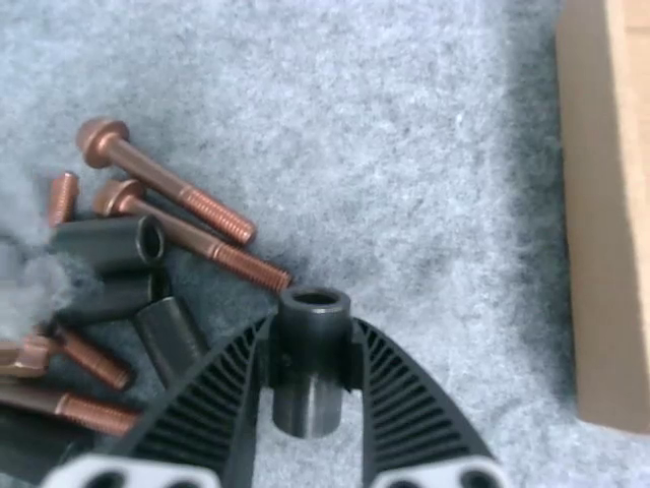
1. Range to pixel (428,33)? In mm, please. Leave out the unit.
185
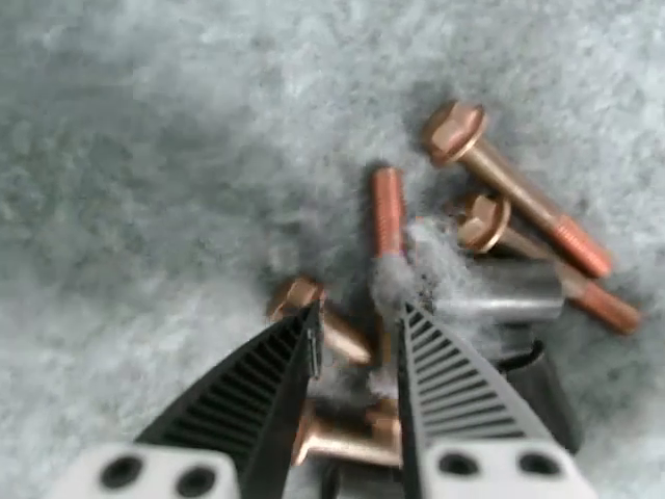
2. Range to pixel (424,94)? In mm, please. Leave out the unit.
127
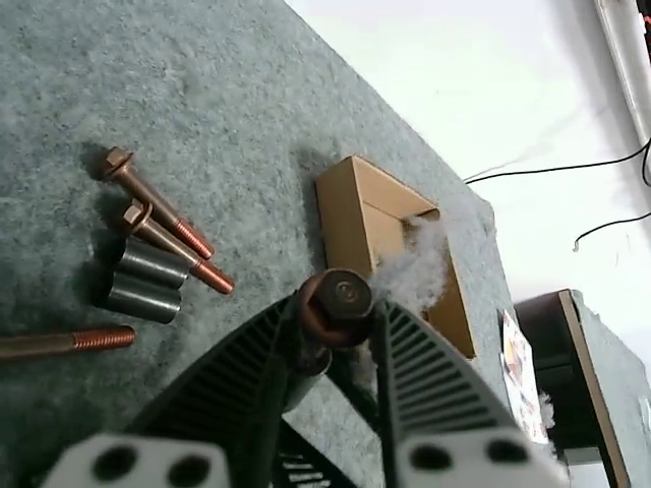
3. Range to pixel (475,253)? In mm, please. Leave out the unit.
629
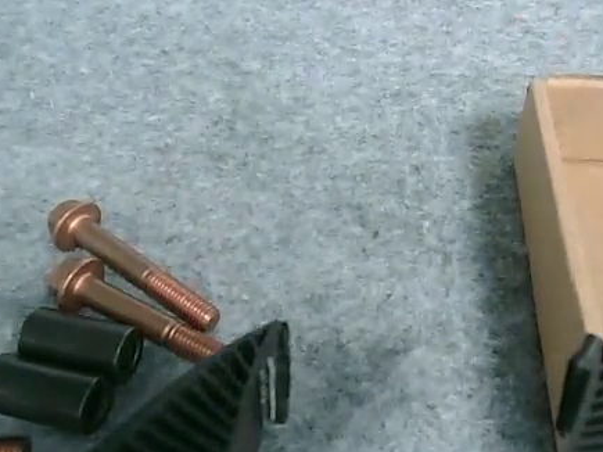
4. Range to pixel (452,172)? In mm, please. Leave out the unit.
258
